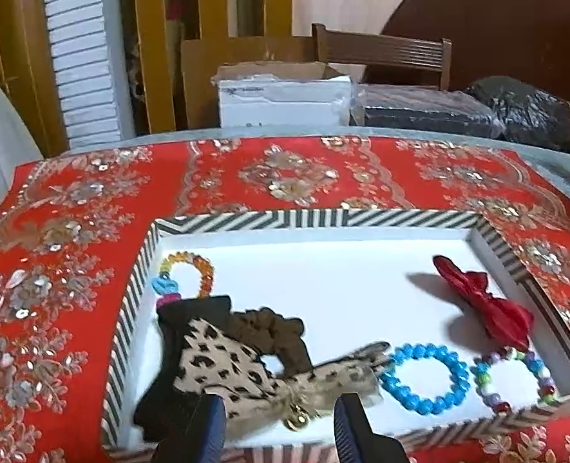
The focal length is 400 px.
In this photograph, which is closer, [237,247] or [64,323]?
[64,323]

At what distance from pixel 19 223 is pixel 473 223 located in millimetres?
552

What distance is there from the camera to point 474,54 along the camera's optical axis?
1.092 meters

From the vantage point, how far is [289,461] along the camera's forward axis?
0.616 ft

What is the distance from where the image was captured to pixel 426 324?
0.297 meters

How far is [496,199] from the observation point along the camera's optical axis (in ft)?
1.633

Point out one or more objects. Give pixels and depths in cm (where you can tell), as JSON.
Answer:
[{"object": "rainbow bead ring", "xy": [183, 273]}, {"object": "red bow", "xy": [482, 294], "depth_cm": 29.7}, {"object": "leopard bow", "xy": [216, 362], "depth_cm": 20.2}, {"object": "blue bead bracelet", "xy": [425, 380]}, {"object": "brown scrunchie", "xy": [273, 327], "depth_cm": 26.9}, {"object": "striped-rim tray", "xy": [505, 240]}]

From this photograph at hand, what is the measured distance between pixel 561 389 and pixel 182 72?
109.6 centimetres

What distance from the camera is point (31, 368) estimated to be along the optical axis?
0.253 m

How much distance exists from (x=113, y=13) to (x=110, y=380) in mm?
1166

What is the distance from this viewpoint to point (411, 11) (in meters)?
1.062

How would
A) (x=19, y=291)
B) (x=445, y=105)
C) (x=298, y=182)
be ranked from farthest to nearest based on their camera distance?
(x=445, y=105)
(x=298, y=182)
(x=19, y=291)

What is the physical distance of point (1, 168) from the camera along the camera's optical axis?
34.95 inches

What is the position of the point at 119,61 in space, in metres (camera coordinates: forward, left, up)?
(1.084, 0.502, 0.550)

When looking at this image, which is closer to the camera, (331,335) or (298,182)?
(331,335)

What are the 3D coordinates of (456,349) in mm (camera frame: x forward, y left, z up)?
(275, -133, -87)

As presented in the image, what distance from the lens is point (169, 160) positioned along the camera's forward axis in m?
0.570

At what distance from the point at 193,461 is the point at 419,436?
0.520 ft
